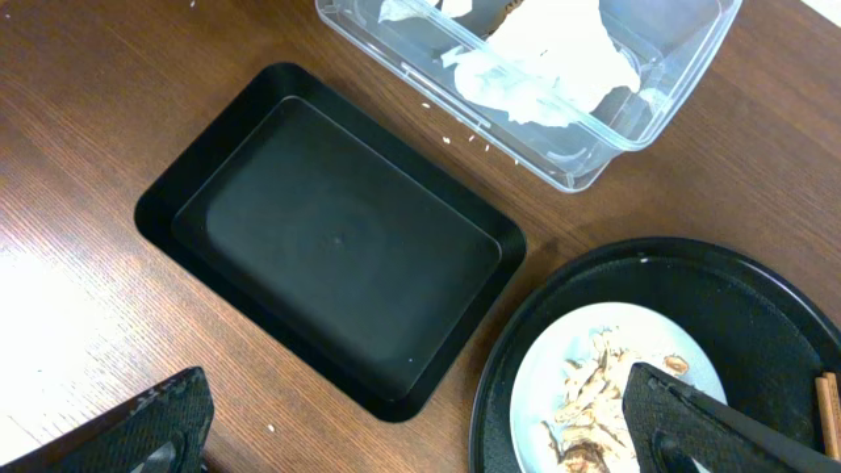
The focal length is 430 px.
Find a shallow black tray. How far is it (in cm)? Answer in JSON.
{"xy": [360, 255], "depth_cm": 37.4}
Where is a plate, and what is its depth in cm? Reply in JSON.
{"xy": [647, 334], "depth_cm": 37.2}
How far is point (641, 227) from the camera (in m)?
0.406
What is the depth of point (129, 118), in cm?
38.4
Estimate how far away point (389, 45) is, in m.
0.412
